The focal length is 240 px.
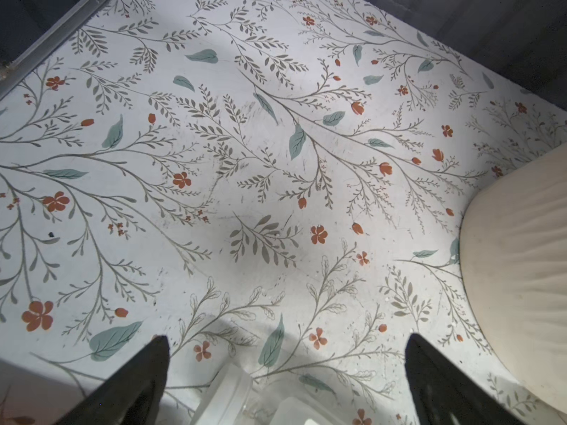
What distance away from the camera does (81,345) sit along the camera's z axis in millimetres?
160

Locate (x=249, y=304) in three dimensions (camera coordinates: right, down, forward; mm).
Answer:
(-26, 68, 187)

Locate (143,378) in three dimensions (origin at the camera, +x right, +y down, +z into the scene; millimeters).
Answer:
(-46, 51, 79)

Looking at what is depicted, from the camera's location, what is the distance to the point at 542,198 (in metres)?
0.176

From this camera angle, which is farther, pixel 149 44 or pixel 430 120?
pixel 430 120

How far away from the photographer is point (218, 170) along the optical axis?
216mm

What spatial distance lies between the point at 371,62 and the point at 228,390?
0.346m

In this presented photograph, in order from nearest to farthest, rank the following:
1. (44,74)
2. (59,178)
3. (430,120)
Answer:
(59,178) → (44,74) → (430,120)

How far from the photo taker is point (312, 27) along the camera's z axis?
0.296 meters

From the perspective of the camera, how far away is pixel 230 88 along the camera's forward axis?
24.5cm

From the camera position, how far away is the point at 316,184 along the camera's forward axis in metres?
0.231

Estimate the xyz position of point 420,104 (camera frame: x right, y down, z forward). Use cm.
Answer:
(16.8, -12.4, 29.1)

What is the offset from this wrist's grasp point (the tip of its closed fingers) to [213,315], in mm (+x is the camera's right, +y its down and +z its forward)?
(-53, 22, 86)

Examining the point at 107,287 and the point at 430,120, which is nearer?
the point at 107,287

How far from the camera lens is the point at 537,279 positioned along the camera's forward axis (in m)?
0.167

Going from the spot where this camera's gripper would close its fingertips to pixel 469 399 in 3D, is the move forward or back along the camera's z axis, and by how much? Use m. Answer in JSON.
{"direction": "back", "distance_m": 0.032}

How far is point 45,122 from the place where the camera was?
0.657ft

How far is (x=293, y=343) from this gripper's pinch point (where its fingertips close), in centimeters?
10.1

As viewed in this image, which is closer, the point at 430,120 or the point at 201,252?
the point at 201,252

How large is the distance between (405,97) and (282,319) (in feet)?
0.914

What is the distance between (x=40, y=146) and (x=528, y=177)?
0.405m

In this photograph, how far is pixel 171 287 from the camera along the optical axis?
0.593 feet

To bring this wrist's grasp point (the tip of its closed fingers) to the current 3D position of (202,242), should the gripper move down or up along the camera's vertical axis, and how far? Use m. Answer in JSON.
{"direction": "up", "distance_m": 0.028}

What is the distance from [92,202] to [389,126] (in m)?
0.295

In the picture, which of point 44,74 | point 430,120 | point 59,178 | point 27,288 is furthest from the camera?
point 430,120

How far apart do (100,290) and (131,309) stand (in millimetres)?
25

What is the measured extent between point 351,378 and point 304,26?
1.158 feet
